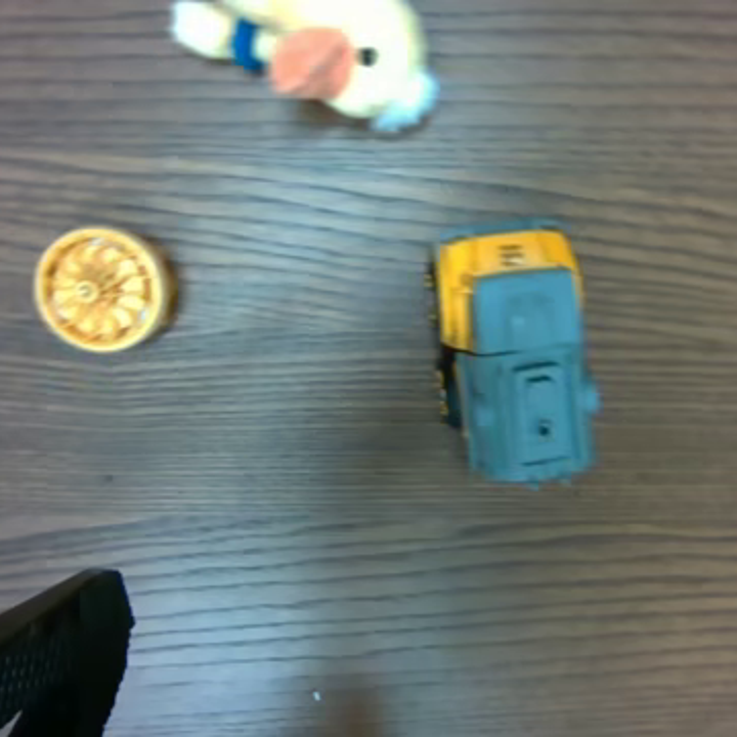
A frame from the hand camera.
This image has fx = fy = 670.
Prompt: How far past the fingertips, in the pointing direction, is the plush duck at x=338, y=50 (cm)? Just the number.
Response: 19.6

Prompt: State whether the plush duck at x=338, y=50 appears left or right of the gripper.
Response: left

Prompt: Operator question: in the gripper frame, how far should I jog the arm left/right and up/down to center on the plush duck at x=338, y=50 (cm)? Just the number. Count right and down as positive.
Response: [-3.6, -7.6]

